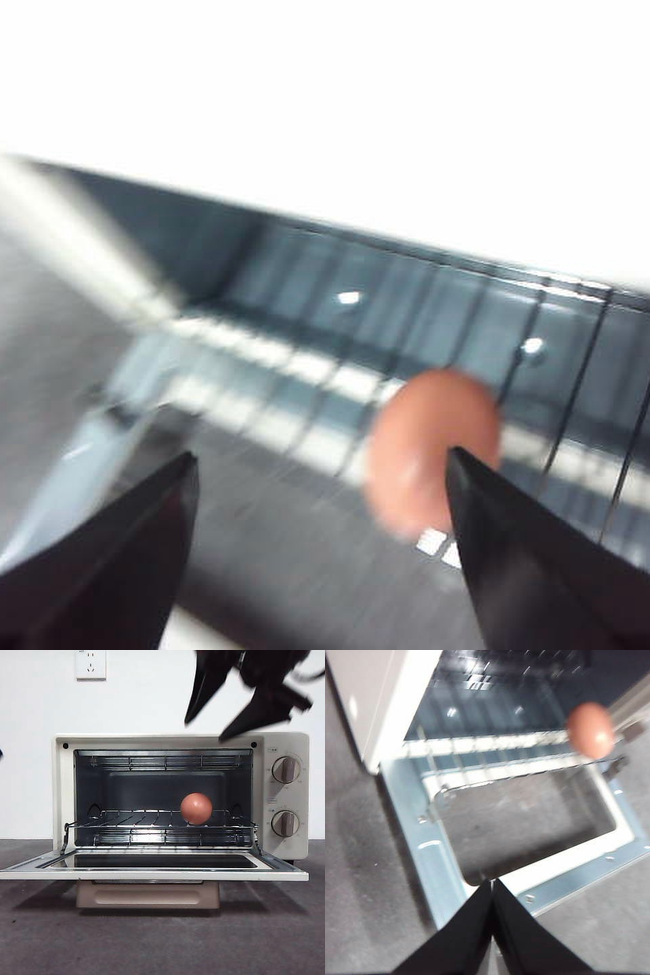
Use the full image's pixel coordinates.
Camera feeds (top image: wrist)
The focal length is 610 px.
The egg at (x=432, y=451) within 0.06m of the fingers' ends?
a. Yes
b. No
b.
